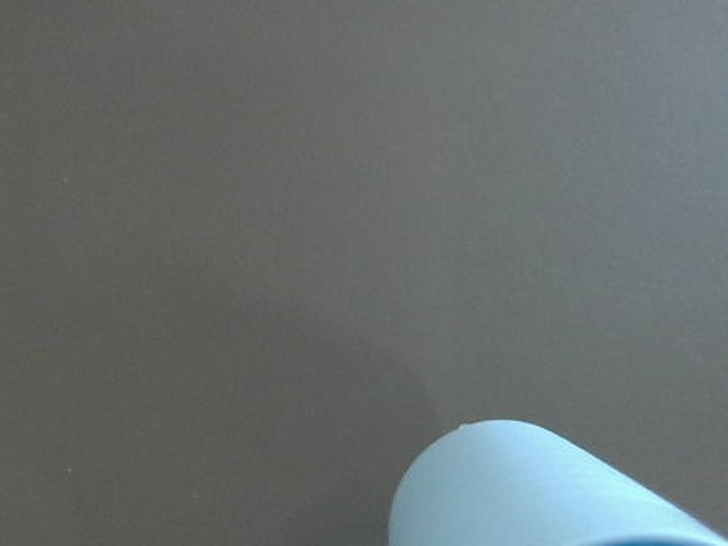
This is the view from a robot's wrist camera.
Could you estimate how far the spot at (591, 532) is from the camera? Its depth is about 17.1 centimeters.
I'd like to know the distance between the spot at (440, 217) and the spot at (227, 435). Close to 9.3 centimeters.
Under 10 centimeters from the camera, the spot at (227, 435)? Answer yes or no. No.
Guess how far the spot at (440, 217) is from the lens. 24.1 centimeters, roughly.
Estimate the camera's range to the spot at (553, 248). Approximately 25.0 centimeters.
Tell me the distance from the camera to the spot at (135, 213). The depth is 21.7 centimeters.
